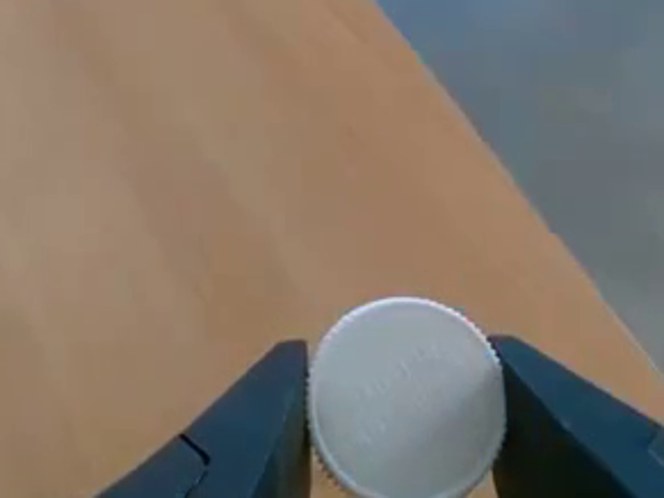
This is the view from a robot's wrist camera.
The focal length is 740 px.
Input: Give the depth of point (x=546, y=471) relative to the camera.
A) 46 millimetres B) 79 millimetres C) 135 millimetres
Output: B) 79 millimetres
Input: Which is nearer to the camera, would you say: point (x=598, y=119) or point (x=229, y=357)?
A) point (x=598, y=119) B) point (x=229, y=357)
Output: B) point (x=229, y=357)
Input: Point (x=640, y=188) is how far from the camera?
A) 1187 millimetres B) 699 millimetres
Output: A) 1187 millimetres
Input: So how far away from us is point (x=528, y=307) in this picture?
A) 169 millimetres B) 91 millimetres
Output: A) 169 millimetres
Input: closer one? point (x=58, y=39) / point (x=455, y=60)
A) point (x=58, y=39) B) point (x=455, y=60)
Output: A) point (x=58, y=39)
